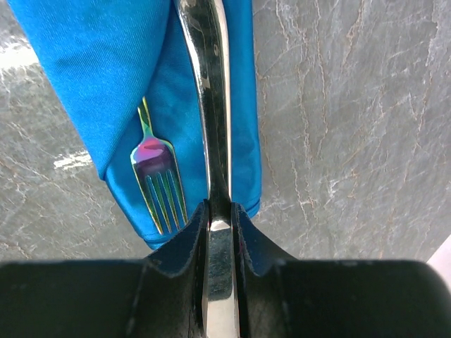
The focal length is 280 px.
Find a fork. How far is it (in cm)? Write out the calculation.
Position in the image: (153, 162)
Edge pixels: (135, 172), (176, 159)
Size in pixels = sqrt((176 - 135)**2 + (172 - 159)**2) = 43 px
Real size ~ 2.4 cm
Distance from the camera = focal length * real size / size in pixels = 280 * 2.4 / 43 = 15.6 cm
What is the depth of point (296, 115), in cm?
18.3
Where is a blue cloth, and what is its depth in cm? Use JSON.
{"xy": [108, 53], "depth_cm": 10.5}
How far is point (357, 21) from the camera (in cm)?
15.4
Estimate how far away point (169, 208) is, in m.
0.168
